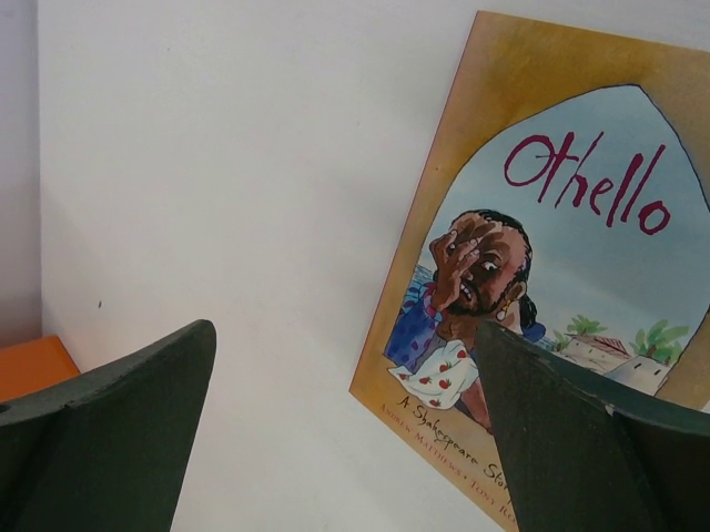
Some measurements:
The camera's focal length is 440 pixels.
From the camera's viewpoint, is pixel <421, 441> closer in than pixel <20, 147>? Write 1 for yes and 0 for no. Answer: 1
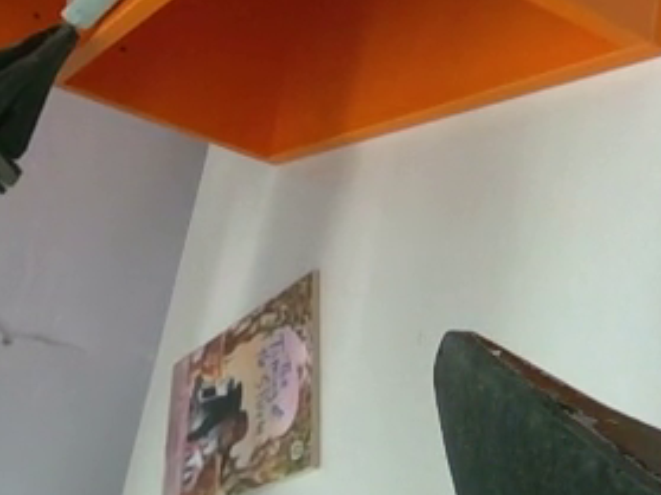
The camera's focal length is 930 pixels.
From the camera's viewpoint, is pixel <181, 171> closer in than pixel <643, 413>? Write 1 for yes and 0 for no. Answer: 0
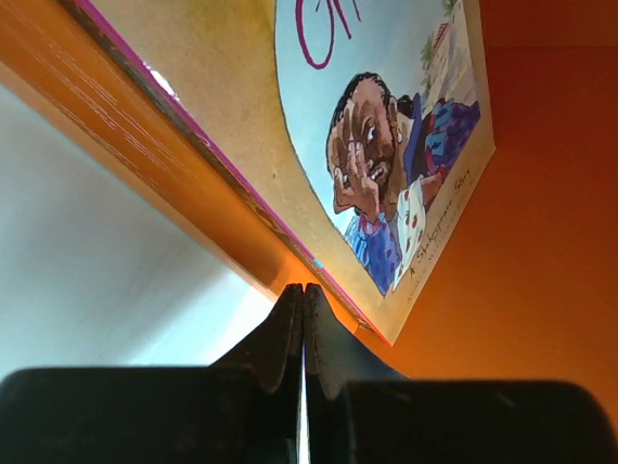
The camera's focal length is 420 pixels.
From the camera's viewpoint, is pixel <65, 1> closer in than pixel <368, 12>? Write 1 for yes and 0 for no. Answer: 1
